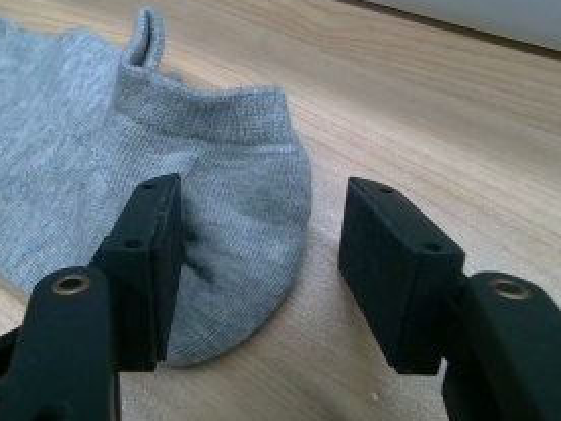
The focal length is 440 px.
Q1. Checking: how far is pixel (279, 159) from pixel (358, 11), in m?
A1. approx 0.091 metres

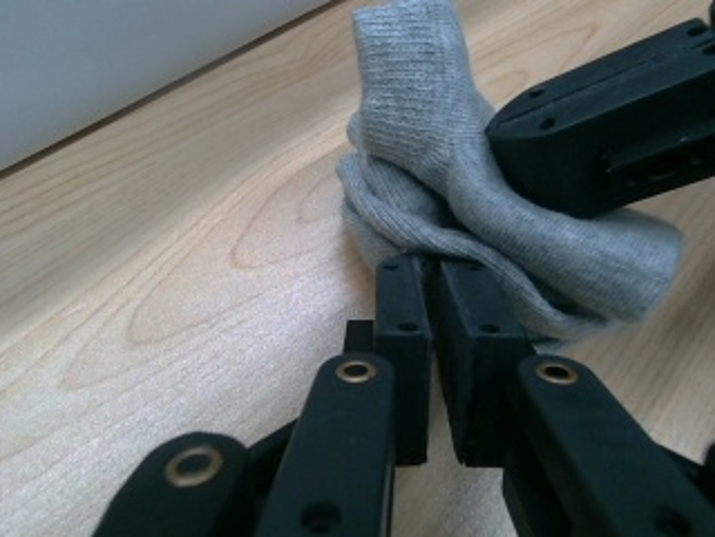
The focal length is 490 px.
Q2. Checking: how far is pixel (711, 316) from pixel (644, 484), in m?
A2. approx 0.098 metres

